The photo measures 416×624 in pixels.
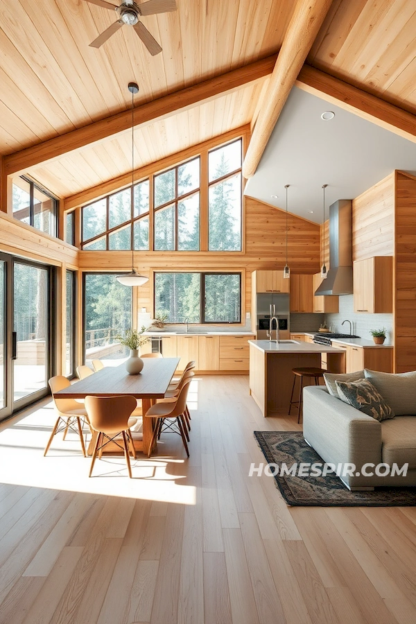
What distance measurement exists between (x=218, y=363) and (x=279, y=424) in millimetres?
3207

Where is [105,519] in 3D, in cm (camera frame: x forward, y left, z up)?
(239, 68, -138)

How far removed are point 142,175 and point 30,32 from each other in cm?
462

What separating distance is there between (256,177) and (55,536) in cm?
619

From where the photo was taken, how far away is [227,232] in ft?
26.7

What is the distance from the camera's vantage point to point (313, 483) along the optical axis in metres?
2.88

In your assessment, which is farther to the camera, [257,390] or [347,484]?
[257,390]

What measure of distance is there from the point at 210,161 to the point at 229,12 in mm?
4354

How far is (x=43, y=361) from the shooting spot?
236 inches

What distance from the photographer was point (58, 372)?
248 inches

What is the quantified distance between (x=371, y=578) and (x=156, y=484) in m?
1.63

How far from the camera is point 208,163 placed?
8062mm

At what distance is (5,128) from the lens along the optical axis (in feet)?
13.4

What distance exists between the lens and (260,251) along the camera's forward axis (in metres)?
8.08

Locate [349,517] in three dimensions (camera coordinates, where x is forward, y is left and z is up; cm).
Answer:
(243, -95, -138)

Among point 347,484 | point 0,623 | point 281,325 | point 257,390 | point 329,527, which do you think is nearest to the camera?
point 0,623

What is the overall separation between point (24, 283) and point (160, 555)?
4422 mm

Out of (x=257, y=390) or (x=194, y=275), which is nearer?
(x=257, y=390)

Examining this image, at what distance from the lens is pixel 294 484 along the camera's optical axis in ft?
9.40

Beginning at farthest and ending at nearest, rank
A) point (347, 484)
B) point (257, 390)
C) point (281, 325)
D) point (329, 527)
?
1. point (281, 325)
2. point (257, 390)
3. point (347, 484)
4. point (329, 527)

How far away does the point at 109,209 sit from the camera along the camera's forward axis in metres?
7.89

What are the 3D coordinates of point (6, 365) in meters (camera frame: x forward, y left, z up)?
(4.66, 2.59, -0.69)

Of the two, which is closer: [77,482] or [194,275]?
[77,482]
